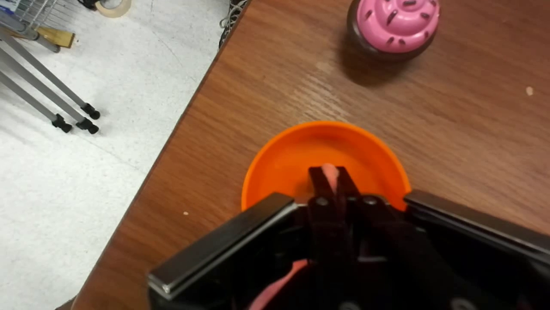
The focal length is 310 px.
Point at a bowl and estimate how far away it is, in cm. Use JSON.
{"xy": [279, 148], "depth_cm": 19.2}
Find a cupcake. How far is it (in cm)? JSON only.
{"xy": [398, 25], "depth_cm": 16.3}
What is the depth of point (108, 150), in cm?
98.9
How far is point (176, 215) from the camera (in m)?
0.200
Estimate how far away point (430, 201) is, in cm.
12.4
